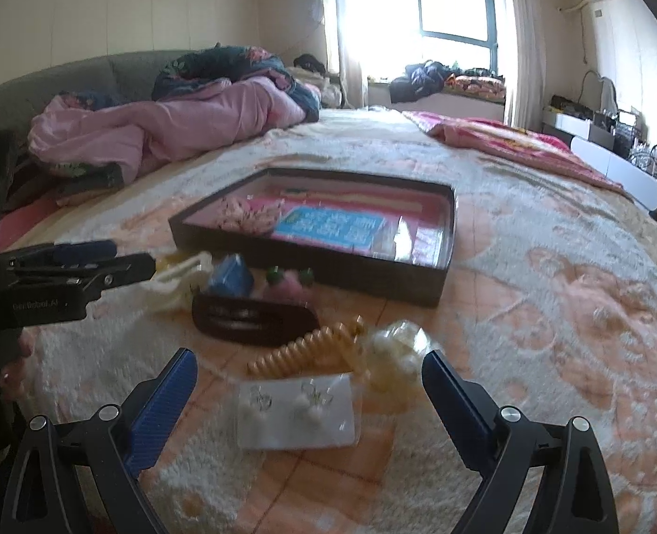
What's the distance to point (375,506) from the camera position? Reply in plain English.

The camera is 10.5 centimetres from point (375,506).

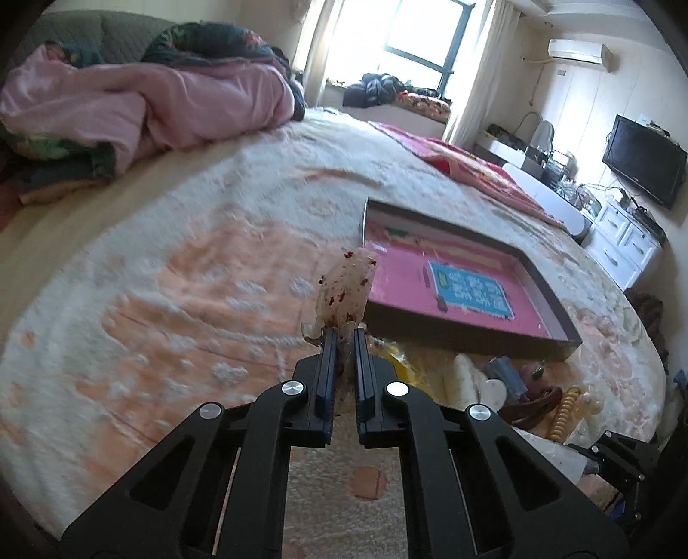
What's the distance to point (397,293) from the camera position? Reply in plain English.

The camera is 27.9 centimetres from point (397,293).

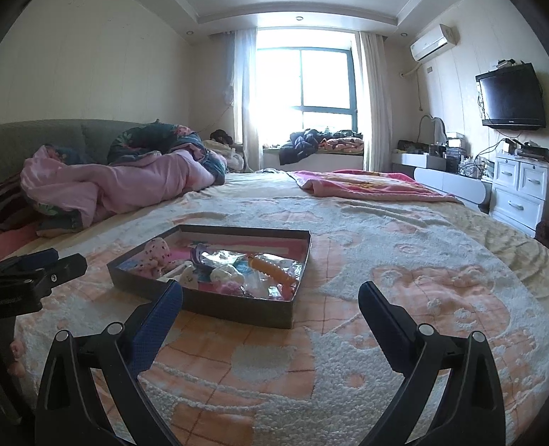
What's the distance to point (302,118) from the camera position? Reply in plain English.

The camera is 321.8 centimetres from point (302,118).

